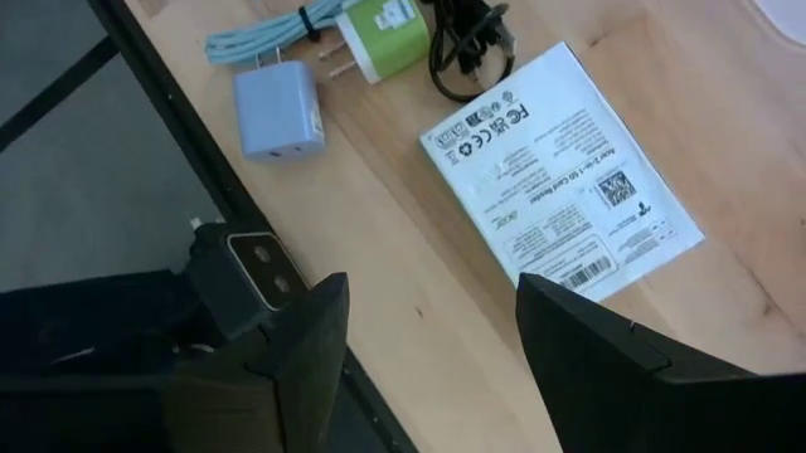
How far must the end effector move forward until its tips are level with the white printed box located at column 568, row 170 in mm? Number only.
97
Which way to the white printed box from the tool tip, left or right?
right
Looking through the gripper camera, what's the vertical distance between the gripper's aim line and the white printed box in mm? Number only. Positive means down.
-13
